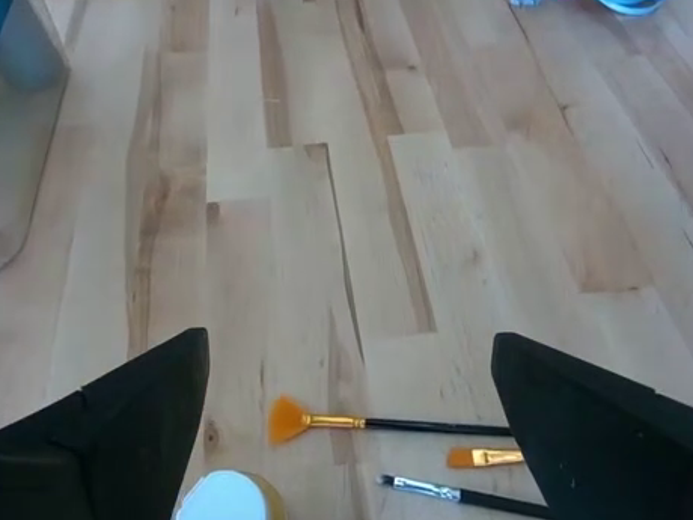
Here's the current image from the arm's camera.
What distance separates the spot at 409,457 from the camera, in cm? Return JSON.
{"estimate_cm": 24.1}

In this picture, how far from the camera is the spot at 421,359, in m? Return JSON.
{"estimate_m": 0.269}

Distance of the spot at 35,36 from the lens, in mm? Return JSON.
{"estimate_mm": 361}

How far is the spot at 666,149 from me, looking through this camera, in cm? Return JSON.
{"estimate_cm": 35.5}

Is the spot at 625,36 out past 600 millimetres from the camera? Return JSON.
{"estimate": false}

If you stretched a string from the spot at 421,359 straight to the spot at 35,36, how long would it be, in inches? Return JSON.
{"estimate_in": 14.7}

